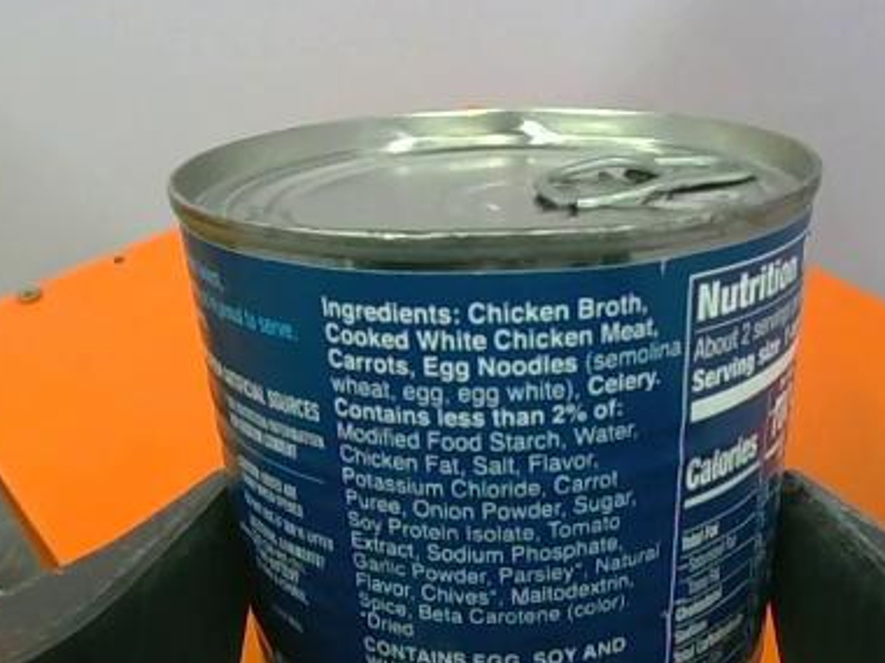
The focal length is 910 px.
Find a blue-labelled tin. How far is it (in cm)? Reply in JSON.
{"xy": [501, 333], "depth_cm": 9.1}
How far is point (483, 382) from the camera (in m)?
0.093
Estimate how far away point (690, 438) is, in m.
0.102
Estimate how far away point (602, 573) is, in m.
0.104
